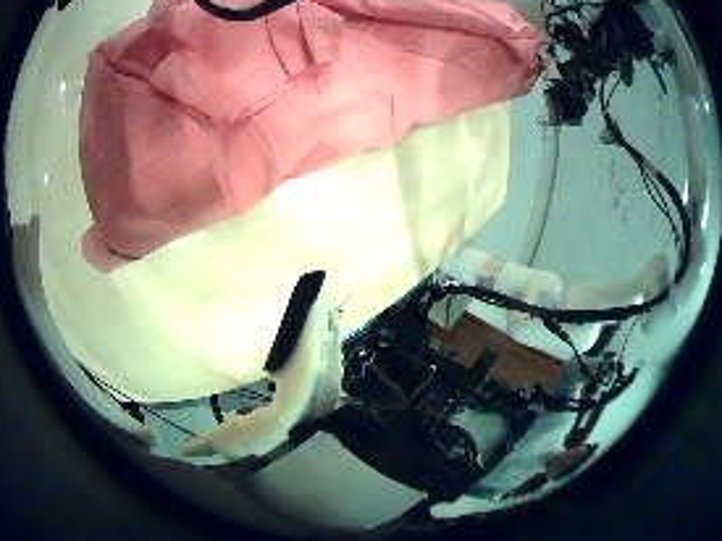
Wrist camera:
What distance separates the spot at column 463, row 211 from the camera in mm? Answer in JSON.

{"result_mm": 415}

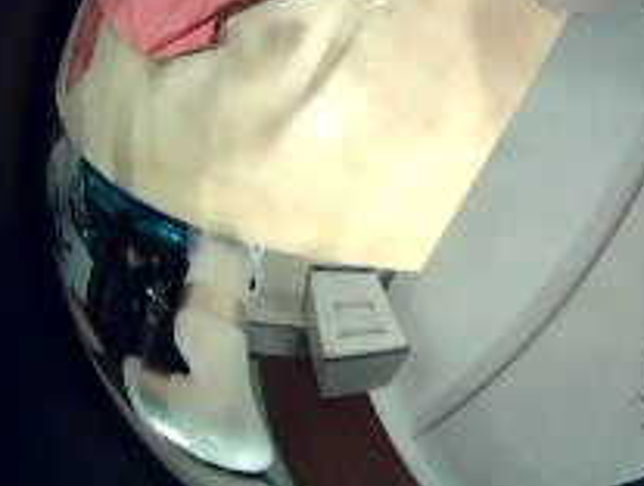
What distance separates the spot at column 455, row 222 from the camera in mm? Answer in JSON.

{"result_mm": 893}

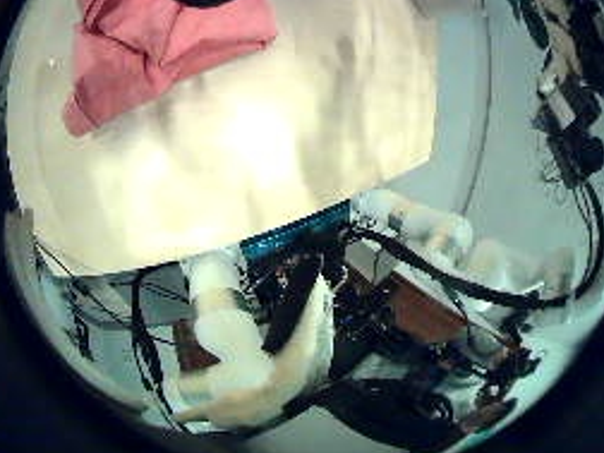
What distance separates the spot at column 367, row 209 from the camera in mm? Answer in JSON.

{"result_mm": 500}

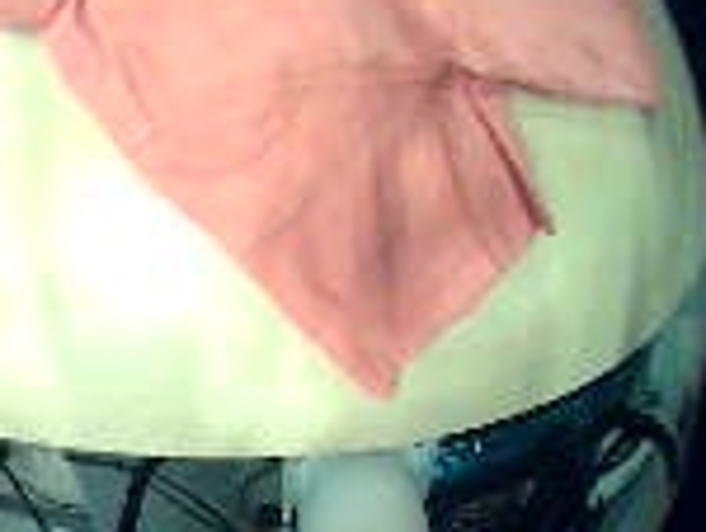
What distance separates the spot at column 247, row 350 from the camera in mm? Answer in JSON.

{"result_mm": 211}

